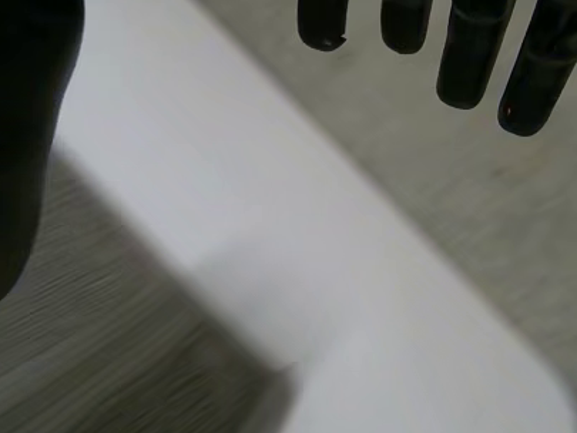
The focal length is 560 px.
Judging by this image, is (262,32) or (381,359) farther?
(262,32)

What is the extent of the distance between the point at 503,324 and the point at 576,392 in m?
0.109

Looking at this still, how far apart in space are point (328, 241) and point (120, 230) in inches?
7.75

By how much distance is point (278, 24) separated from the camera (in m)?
0.626

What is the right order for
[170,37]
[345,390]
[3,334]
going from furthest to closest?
1. [170,37]
2. [345,390]
3. [3,334]

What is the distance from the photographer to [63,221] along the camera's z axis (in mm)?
303

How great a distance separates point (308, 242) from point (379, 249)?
0.102 m

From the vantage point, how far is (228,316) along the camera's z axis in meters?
0.332

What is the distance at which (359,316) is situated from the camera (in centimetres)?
42.0

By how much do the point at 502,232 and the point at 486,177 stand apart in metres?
0.061

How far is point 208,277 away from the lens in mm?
344

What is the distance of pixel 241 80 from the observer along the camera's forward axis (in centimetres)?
58.8

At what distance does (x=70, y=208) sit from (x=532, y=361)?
49.2cm

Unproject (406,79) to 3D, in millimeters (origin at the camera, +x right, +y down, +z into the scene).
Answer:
(122, -141, 582)

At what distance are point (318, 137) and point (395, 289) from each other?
0.680 feet

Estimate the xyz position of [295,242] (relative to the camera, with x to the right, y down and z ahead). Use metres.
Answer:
(0.006, 0.021, 0.437)

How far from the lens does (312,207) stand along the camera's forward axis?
49.7 cm

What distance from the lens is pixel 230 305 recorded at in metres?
0.339

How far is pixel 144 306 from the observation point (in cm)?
29.8

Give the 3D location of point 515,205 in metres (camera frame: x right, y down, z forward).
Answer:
(0.231, -0.011, 0.569)

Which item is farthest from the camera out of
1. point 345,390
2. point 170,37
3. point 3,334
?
point 170,37

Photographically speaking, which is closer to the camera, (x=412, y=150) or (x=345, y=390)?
(x=345, y=390)
